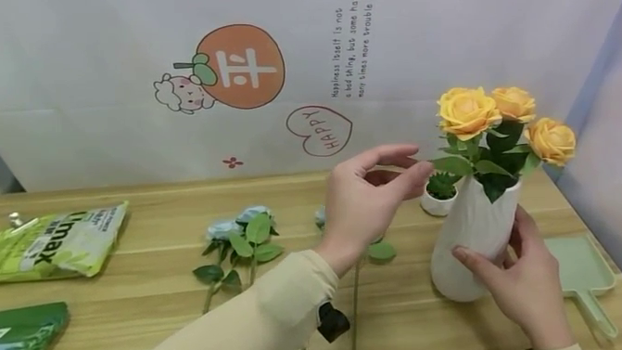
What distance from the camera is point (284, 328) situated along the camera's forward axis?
1.366 ft

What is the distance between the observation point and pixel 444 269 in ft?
1.925

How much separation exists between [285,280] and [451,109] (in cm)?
23.2

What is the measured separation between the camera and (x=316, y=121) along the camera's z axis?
0.745 m

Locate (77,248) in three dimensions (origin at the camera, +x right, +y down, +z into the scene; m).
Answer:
(-0.329, 0.112, 0.685)

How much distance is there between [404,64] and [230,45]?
0.259m

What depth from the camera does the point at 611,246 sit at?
27.64 inches

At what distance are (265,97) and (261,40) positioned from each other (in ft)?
0.359

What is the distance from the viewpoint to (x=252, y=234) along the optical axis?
2.289 ft

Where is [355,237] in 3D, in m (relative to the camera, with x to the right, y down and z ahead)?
(0.044, 0.066, 0.437)

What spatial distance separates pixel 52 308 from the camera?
634mm

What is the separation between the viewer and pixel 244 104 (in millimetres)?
697

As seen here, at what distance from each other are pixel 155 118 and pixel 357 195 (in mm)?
414

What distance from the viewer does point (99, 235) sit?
711mm

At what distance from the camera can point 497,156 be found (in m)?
0.470

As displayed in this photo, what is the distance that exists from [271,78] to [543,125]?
392 millimetres

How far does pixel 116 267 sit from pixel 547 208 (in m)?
0.716

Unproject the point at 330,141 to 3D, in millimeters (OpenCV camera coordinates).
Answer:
(35, -67, 784)
